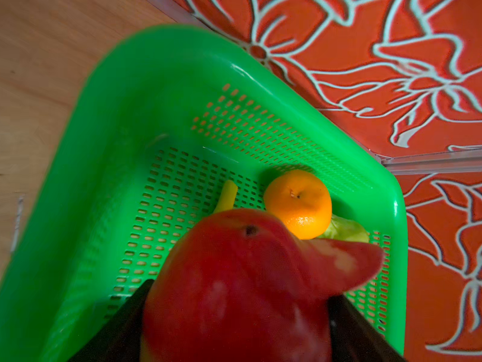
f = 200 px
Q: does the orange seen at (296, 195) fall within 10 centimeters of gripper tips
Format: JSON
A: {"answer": false}
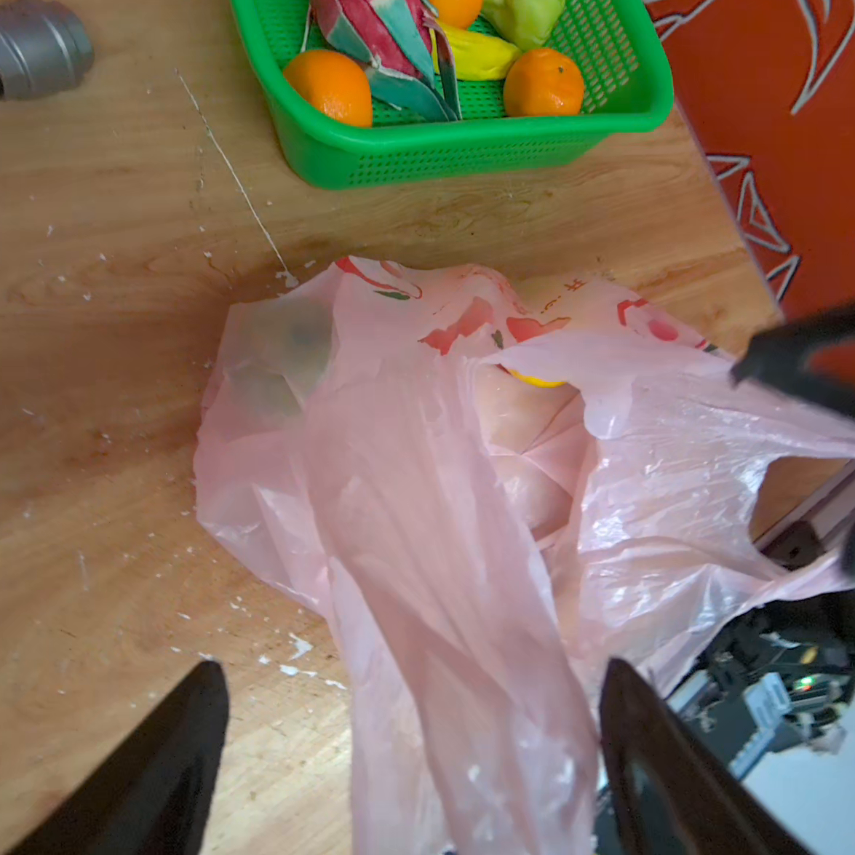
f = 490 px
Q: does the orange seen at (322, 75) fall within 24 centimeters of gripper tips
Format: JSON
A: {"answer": false}
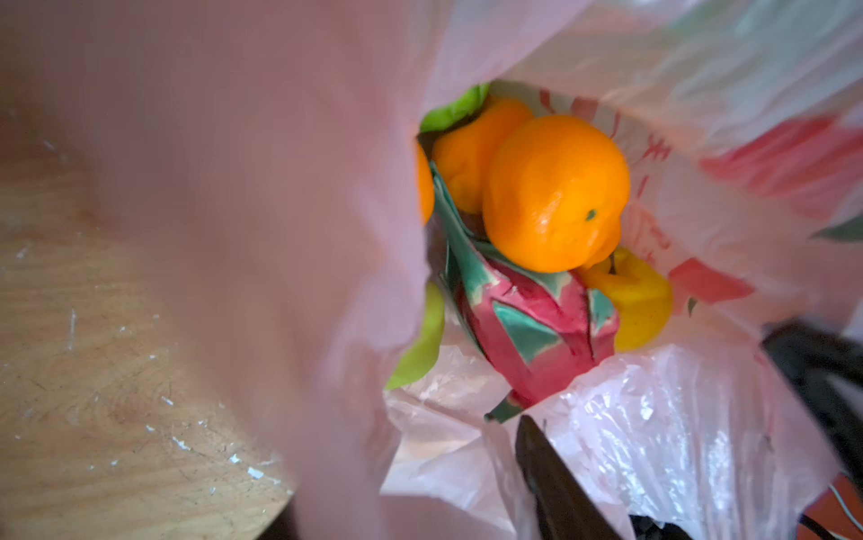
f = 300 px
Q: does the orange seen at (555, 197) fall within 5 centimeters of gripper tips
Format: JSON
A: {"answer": false}
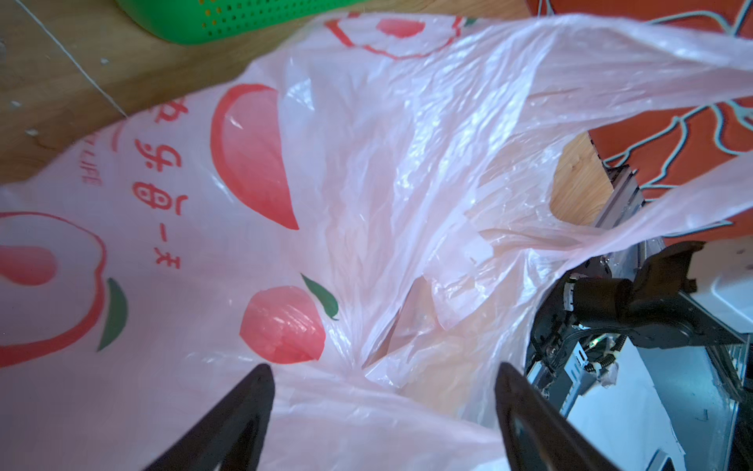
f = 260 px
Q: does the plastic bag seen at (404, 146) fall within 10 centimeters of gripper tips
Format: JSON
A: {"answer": true}
